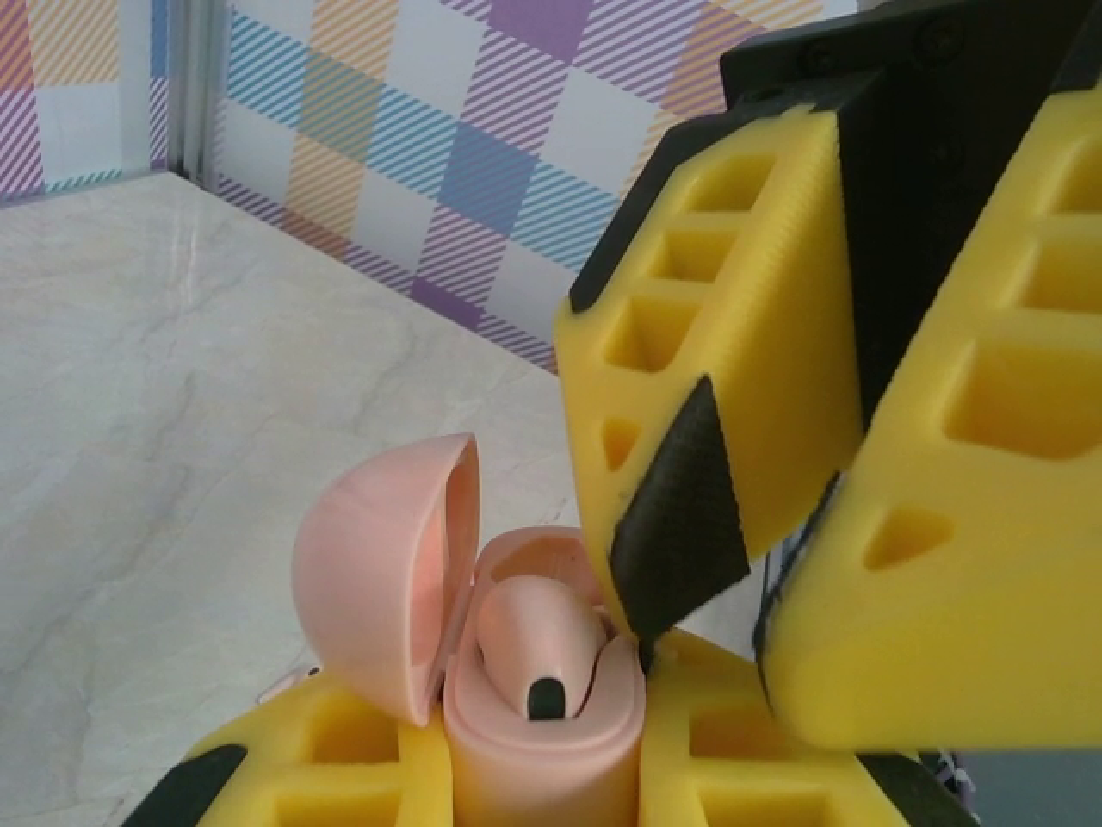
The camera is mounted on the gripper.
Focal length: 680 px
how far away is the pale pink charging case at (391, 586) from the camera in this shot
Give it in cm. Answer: 5.9 cm
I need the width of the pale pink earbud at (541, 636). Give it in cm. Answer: 1.2 cm
